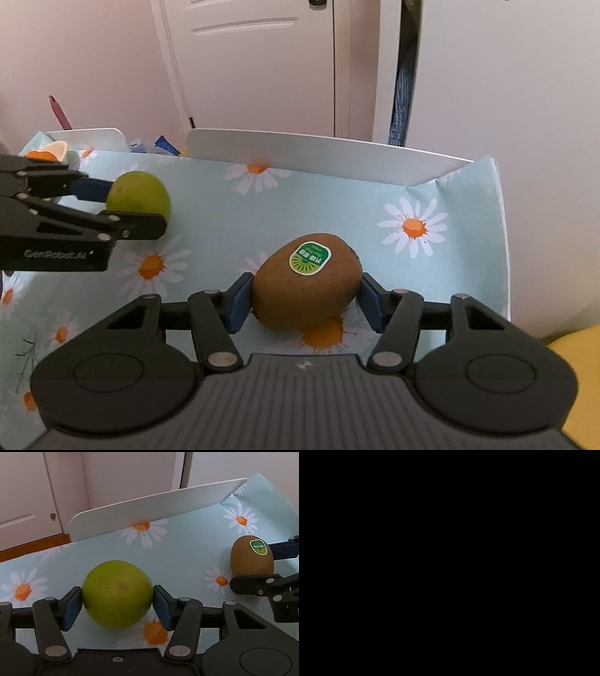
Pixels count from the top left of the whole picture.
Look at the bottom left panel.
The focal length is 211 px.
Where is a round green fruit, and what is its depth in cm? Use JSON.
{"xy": [117, 592], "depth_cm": 12.7}
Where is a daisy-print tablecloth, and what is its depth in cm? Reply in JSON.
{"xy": [177, 545], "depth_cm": 23.2}
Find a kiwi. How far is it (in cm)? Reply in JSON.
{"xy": [251, 556], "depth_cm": 17.4}
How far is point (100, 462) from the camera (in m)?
0.742
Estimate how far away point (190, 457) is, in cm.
31.0
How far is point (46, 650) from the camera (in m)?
0.060
